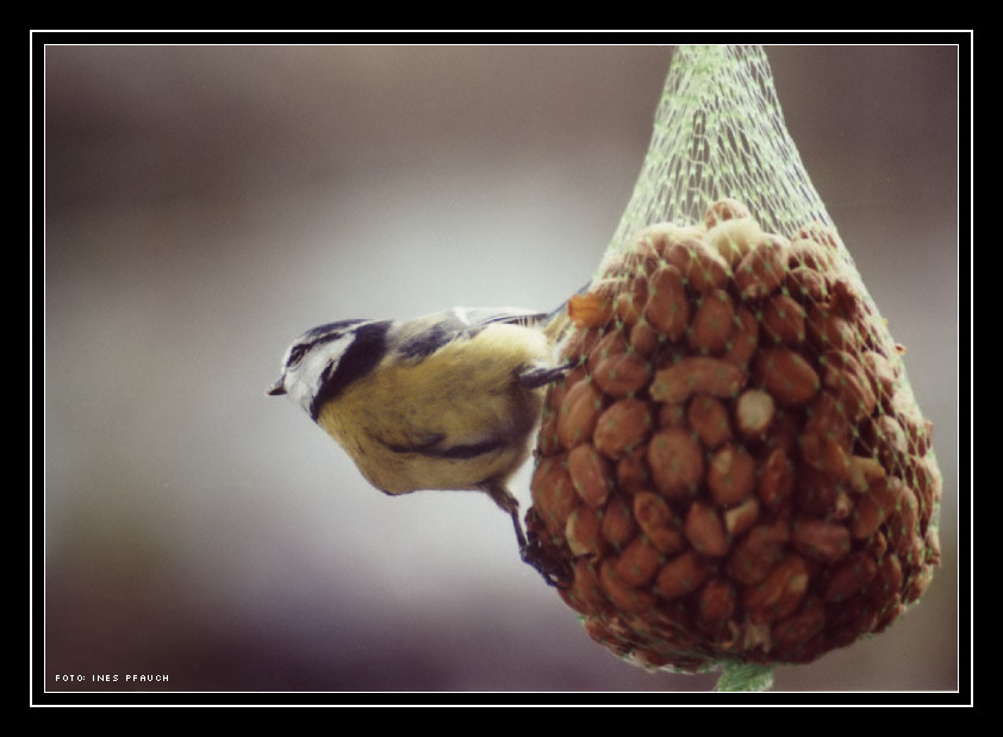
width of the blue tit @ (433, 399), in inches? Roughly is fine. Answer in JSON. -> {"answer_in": 2}
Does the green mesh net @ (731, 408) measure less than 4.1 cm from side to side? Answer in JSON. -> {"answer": false}
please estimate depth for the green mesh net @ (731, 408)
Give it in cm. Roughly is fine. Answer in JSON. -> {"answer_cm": 30}
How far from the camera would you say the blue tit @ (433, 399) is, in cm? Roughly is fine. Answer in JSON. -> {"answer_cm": 34}
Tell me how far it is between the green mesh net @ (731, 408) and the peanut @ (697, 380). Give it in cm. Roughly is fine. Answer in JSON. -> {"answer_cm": 1}
